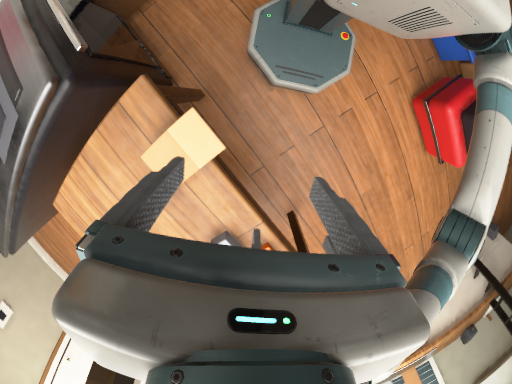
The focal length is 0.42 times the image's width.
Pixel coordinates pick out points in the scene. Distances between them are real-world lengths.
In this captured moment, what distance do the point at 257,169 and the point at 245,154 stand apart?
0.131 m

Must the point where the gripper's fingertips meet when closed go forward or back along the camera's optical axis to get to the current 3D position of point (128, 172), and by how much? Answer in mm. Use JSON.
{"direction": "forward", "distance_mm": 373}

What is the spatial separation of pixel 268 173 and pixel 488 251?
330.1 cm

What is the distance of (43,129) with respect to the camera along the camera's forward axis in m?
0.391

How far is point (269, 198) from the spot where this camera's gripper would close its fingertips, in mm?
1311

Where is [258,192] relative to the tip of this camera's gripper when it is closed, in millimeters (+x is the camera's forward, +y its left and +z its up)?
(1283, -24, -18)

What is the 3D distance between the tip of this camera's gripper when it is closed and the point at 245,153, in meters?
1.184

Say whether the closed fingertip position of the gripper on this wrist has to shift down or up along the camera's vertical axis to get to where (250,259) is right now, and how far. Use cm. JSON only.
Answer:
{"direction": "down", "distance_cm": 3.8}

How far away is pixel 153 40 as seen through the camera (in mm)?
1007

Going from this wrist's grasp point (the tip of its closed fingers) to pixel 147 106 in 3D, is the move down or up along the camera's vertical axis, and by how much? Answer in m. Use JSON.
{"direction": "up", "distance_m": 0.220}

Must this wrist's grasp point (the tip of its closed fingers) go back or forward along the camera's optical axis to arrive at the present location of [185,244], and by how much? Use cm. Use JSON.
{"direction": "back", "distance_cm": 13.4}

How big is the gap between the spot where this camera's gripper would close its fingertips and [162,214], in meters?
0.538

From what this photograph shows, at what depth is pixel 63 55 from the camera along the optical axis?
328mm

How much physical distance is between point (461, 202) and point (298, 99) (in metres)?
1.145

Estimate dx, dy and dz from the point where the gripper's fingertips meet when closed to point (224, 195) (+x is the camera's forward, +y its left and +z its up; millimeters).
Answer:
(418, 86, -24)

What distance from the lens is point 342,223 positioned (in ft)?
0.459

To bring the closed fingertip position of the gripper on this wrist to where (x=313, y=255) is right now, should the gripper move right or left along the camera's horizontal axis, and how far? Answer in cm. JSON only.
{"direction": "right", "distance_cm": 3.0}

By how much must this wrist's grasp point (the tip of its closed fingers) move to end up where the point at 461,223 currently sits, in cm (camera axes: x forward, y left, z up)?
(3.1, -35.5, -6.7)

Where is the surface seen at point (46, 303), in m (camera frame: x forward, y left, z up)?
(1.441, 2.572, -1.369)

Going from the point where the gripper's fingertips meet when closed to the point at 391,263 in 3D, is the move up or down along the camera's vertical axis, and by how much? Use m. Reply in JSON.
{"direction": "down", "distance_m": 0.047}
